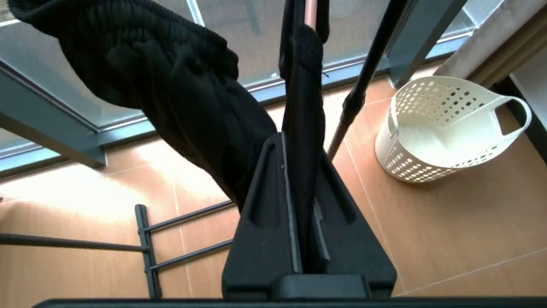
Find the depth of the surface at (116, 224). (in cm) around 124.0 centimetres
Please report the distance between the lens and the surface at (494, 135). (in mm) around 957 millimetres
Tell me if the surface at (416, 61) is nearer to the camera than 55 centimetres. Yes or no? no
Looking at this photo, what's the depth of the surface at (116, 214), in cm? around 125.6 centimetres
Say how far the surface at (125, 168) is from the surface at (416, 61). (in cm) around 141.6 centimetres
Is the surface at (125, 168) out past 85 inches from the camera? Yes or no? no
